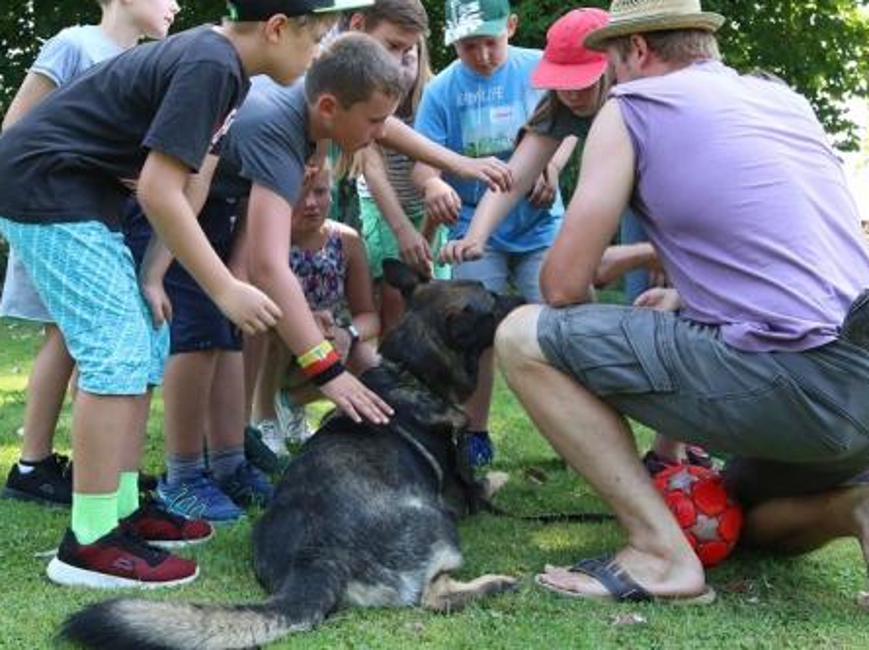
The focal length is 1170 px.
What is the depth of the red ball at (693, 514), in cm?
397.3
